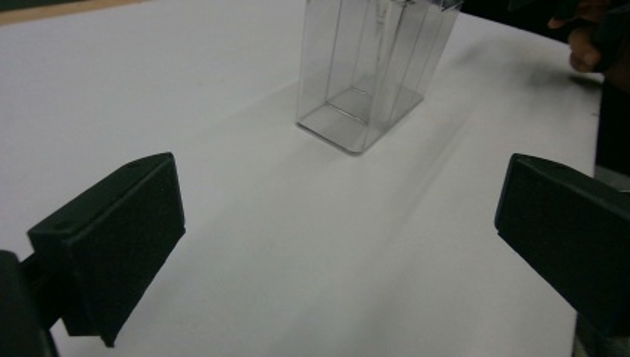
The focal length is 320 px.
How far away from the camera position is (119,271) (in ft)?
0.209

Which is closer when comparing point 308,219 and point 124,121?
point 308,219

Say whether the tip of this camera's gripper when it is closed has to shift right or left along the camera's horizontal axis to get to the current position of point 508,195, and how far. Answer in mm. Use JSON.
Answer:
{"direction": "right", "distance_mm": 41}

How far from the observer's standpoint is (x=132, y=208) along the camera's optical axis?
68 mm

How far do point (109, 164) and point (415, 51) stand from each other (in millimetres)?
214

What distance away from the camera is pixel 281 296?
153mm

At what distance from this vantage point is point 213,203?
19.0 centimetres

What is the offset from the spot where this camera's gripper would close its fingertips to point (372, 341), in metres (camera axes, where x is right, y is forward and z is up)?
(0.015, 0.030, -0.070)

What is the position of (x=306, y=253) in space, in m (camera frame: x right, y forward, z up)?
(-0.004, 0.171, -0.040)

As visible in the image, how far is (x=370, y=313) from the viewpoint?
0.151 metres

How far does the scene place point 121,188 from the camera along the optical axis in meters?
0.068

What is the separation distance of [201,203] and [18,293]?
143 millimetres

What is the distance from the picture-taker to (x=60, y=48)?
0.307 m

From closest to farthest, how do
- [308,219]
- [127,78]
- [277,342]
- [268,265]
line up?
[277,342] < [268,265] < [308,219] < [127,78]

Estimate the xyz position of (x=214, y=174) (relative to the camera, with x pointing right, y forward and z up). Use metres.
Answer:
(-0.064, 0.206, 0.003)

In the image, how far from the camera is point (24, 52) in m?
0.294

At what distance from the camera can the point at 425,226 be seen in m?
0.193

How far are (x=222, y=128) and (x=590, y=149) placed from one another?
0.309 meters

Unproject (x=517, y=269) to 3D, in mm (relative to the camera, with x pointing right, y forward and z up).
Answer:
(112, 177, -50)

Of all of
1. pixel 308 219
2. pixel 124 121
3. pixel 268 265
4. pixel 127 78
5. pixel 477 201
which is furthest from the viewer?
pixel 127 78

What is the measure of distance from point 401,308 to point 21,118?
0.281 metres

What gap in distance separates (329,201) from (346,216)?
15 millimetres

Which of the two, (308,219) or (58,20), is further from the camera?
(58,20)

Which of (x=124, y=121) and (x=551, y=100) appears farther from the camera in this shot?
(x=551, y=100)

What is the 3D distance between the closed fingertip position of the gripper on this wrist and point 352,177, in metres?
0.108

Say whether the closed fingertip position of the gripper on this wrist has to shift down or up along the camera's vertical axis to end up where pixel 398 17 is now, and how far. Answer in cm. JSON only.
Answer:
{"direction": "up", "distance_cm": 9.2}
